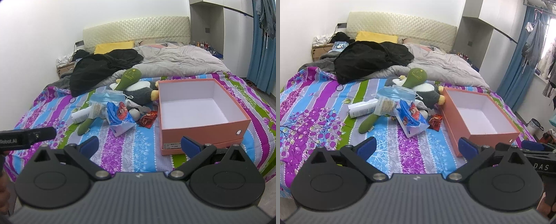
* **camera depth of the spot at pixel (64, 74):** 1.173m
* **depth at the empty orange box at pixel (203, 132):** 0.337m
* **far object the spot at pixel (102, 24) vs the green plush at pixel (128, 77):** the spot at pixel (102, 24)
